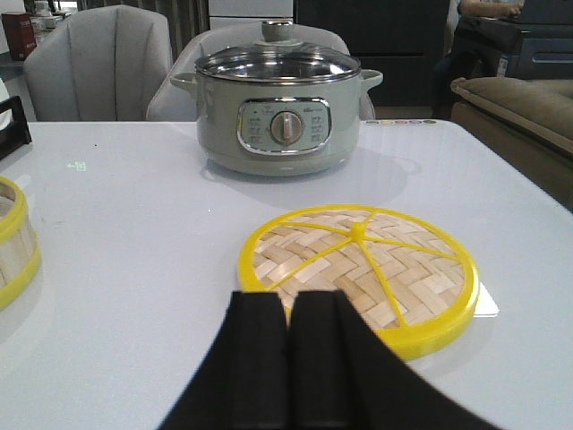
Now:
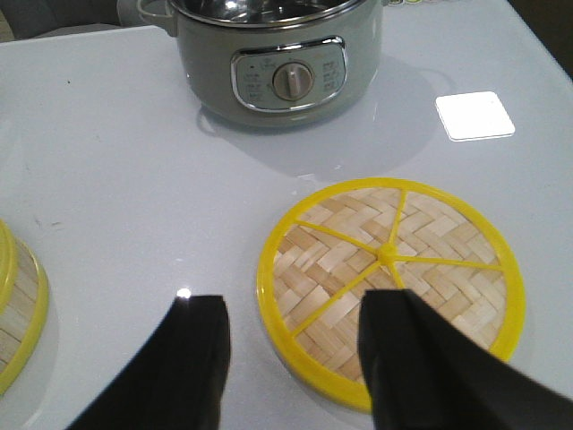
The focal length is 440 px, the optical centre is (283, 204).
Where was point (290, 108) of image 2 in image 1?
[282, 152]
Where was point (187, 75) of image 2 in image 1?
[199, 133]
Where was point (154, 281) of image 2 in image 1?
[142, 262]
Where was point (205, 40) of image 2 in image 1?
[220, 92]
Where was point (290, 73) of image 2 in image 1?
[285, 120]
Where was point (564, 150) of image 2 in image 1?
[513, 206]
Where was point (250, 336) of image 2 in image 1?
[226, 301]
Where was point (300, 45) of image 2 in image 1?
[294, 98]
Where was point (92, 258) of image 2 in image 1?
[88, 244]
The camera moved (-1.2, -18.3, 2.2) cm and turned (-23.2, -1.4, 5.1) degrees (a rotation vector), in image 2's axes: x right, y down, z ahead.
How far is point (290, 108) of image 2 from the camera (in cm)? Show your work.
In image 1: (282, 152)
Lens distortion: small
Without the rotation = (282, 152) rotated by (23.2, 1.4, -5.1) degrees = (279, -49)
Shift in y = -49 - 108 = -157 px
Pixels from centre = -49 - 204 = -253 px
Depth = (focal length * move down - pixels from centre * move ahead) / shift = (440 * (-18.3) - (-253) * 2.2) / (-157) = (-8052 - (-556.6)) / (-157) = -7495.4 / (-157) = 47.7 cm
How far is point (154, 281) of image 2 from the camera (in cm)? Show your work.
In image 1: (142, 262)
Lens distortion: small
Without the rotation = (142, 262) rotated by (23.2, 1.4, -5.1) degrees = (148, 93)
Shift in y = 93 - 281 = -188 px
Pixels from centre = 93 - 204 = -111 px
Depth = (focal length * move down - pixels from centre * move ahead) / shift = (440 * (-18.3) - (-111) * 2.2) / (-188) = (-8052 - (-244.2)) / (-188) = -7807.8 / (-188) = 41.5 cm
